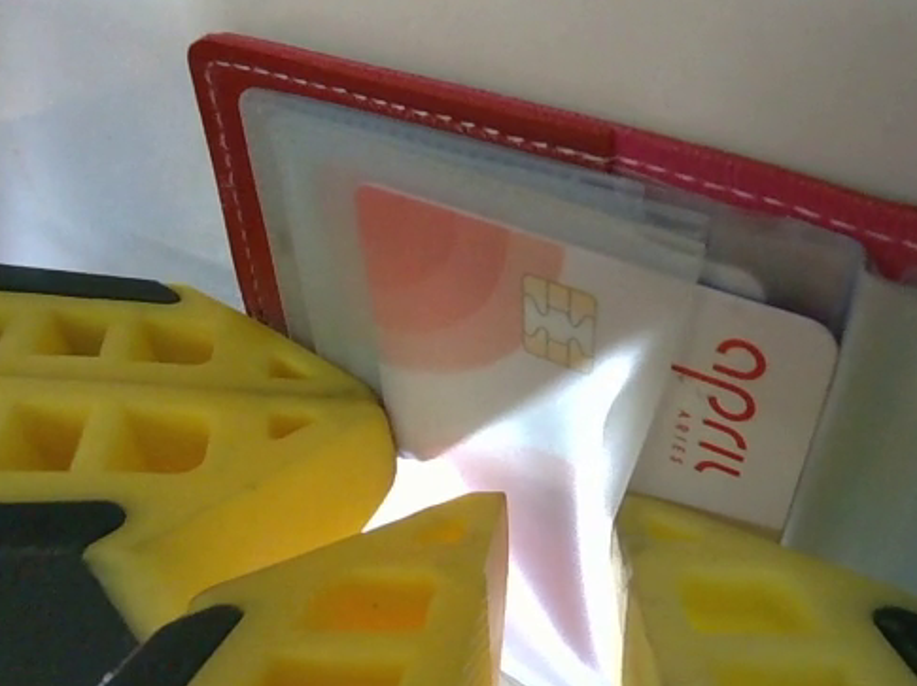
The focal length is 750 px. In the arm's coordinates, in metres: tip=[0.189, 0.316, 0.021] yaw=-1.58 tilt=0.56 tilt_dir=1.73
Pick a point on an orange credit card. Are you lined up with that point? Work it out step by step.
Orange credit card: pixel (560, 575)
Going straight down, the gripper lands at: (562, 520)
Error right in the picture ≈ -0.001 m
Error up in the picture ≈ -0.014 m
Picture right, in the arm's axes = (cos(yaw), sin(yaw)) = (cos(-1.58), sin(-1.58)) = (-0.009, -1.000)
Picture up, in the arm's axes = (-sin(yaw), cos(yaw)) = (1.000, -0.009)
Move = error right · picture right + error up · picture up = -0.001 · (-0.009, -1.000) + (-0.014) · (1.000, -0.009) = (-0.014, 0.001) m
New position = tip + move = (0.189, 0.316) + (-0.014, 0.001) = (0.175, 0.317) m
Distance to move = √((-0.014)² + 0.001²) = 0.014 m
Lined up (within 0.02 m)? 0.014 < 0.02, so yes
